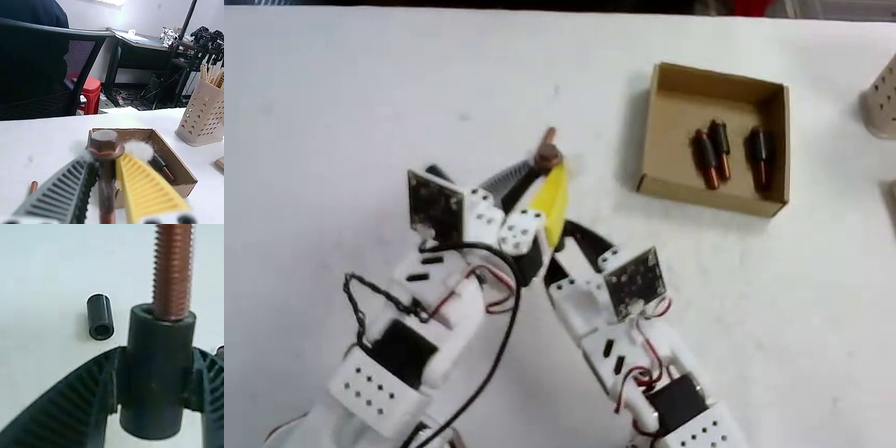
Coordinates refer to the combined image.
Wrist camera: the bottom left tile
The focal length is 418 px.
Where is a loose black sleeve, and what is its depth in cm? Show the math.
Pixel: (100, 317)
Endpoints: (87, 318), (112, 315)
Apparent size = √((112 - 87)² + (318 - 315)²) = 25 px
Physical size ≈ 1.8 cm
Distance = focal length · physical size / apparent size = 418 · 1.8 / 25 = 30.1 cm
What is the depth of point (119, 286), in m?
0.370
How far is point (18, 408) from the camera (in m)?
0.259
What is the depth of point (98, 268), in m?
0.395
